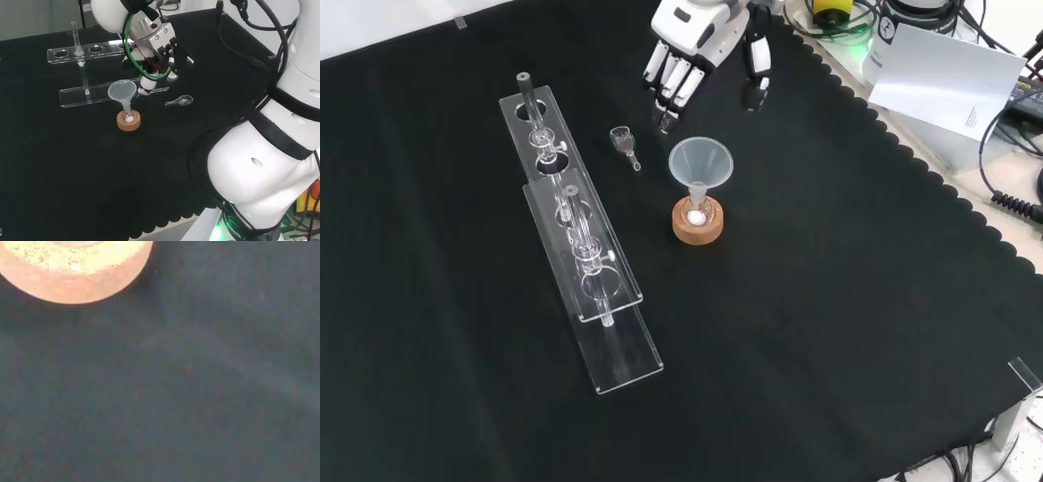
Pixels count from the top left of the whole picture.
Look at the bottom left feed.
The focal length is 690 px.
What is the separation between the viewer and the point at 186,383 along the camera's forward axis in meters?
0.31

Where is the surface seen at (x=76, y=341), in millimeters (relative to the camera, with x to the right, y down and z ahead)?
(-37, -9, 308)

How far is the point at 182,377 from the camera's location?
1.018ft

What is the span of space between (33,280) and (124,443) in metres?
0.08

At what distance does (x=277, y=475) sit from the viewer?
11.84 inches

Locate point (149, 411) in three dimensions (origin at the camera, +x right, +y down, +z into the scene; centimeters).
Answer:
(-0.4, 2.2, 30.1)

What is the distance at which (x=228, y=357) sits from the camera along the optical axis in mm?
318

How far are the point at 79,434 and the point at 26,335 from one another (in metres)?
0.05

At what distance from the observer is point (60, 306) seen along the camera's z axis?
0.31m

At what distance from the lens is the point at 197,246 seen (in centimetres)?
33.7

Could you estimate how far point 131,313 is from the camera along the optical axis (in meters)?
0.32

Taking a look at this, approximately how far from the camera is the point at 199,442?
0.30 meters

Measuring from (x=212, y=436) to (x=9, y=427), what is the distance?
86 millimetres

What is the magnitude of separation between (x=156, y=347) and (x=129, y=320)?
0.02 meters

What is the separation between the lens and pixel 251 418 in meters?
0.31

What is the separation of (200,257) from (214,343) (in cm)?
4.5

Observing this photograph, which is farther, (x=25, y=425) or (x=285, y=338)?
(x=285, y=338)

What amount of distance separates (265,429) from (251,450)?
0.040 feet

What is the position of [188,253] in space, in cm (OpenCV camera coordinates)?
(1.4, -5.2, 33.5)

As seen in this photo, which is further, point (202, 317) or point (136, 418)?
point (202, 317)
